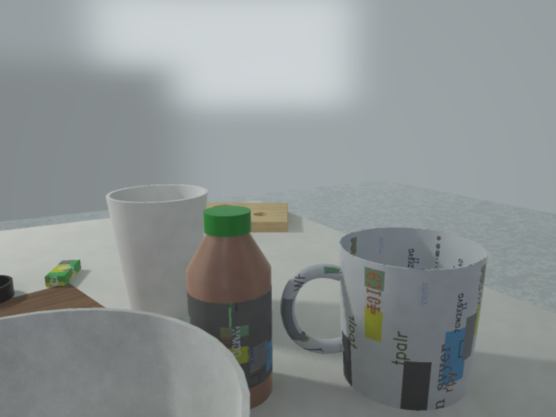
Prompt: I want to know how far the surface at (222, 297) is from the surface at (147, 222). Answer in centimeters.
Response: 14.1 cm

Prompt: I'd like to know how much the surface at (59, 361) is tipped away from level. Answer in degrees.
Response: 73 degrees

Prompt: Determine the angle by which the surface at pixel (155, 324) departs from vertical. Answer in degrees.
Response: 7 degrees

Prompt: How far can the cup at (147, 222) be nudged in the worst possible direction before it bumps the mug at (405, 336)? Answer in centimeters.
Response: 12.3 cm

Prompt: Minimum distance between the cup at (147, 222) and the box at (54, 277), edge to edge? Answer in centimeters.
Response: 9.7 cm

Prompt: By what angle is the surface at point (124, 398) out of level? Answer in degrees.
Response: 62 degrees

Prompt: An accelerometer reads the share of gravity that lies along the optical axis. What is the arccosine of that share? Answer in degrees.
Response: 77 degrees

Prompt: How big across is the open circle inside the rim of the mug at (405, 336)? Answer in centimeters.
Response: 9.4 cm

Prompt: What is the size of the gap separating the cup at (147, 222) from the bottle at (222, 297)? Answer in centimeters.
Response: 8.4 cm

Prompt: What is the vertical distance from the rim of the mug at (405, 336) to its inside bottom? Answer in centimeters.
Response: 8.7 cm

